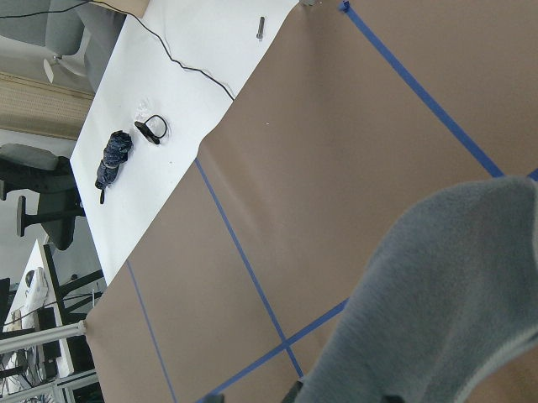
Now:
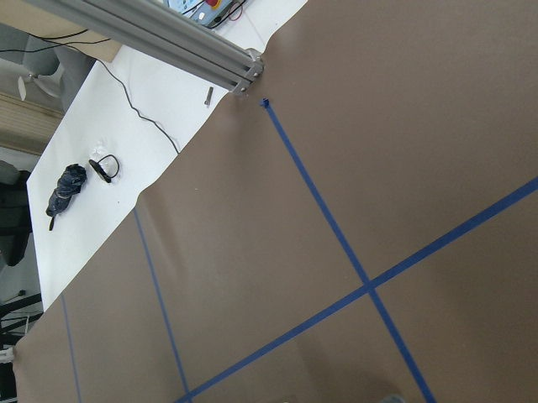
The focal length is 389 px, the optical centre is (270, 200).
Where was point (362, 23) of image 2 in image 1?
out of view
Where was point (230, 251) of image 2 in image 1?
[319, 183]
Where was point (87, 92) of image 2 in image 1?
[121, 55]
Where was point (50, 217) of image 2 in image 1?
[100, 190]
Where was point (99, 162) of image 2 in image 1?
[145, 123]
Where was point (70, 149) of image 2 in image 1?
[110, 118]
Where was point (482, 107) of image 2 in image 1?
out of view
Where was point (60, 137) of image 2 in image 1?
[99, 107]
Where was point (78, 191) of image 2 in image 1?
[125, 158]
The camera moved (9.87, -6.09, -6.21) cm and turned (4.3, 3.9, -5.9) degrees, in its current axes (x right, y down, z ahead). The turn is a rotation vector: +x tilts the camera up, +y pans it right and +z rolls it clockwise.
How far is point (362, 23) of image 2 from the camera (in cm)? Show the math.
Same point in image 1: out of view, so can't triangulate
Depth: about 52.0 cm
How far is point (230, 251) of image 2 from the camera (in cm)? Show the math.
Same point in image 1: (319, 183)
Lens distortion: small
Without the rotation = (319, 183) rotated by (-4.3, -3.9, 5.9) degrees = (292, 216)
Disparity in x = 292 - 230 = 62 px
Pixels from centre = 292 - 270 = 22 px
Depth = (focal length * move right - pixels from centre * move ahead) / disparity = (389 * 9.87 - 22 * (-6.21)) / 62 = (3839.43 - (-136.62)) / 62 = 3976.05 / 62 = 64.1 cm
